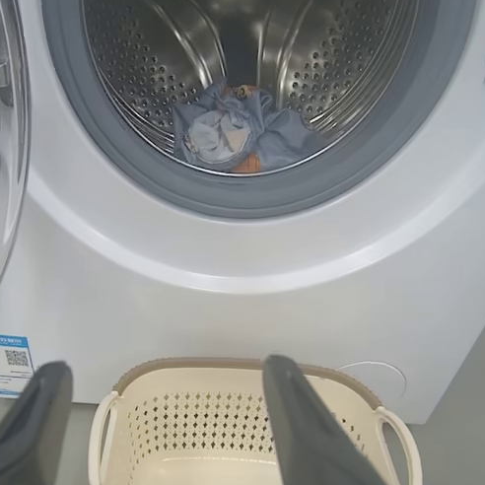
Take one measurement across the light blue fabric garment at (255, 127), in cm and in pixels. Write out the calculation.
Real size ≈ 15.4 cm
Edges: (173, 127), (308, 127)
Apparent size = 308 - 173 = 135 px
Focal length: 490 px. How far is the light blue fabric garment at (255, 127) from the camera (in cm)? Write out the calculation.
Distance from the camera = focal length * real size / apparent size = 490 * 15.4 / 135 = 55.9 cm
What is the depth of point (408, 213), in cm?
44.8
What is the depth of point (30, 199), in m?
0.441
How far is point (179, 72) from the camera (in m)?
0.676
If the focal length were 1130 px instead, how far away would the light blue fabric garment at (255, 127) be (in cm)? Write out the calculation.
Distance from the camera = focal length * real size / apparent size = 1130 * 15.4 / 135 = 128.9 cm
